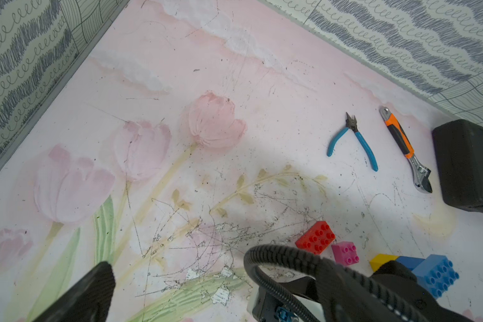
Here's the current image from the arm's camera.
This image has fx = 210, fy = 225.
Q1. Tell me the sideways distance I'd have to cover to line up with the pink brick at (344, 249).
A1. Best guess: 22.0 cm to the right.

Q2. Along the approach direction, how far must the gripper still advance to reach the pink brick at (344, 249)?
A2. 19.0 cm in the pointing direction.

